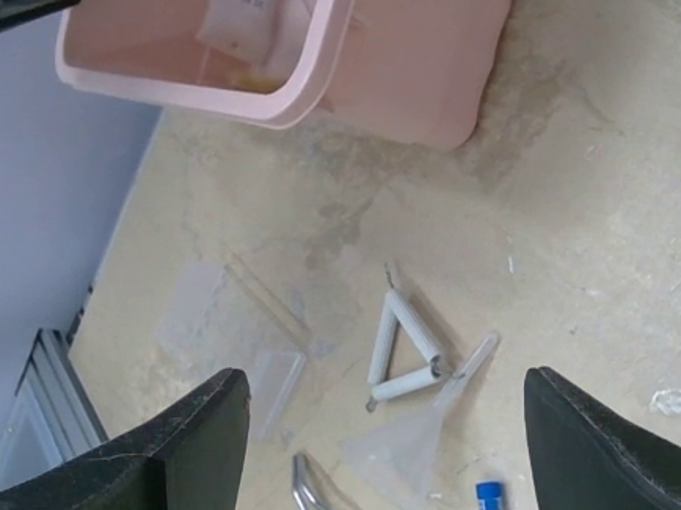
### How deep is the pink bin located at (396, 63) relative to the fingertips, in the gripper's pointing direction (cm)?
21.2

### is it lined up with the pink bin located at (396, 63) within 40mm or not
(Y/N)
N

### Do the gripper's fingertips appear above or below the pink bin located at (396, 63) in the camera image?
below

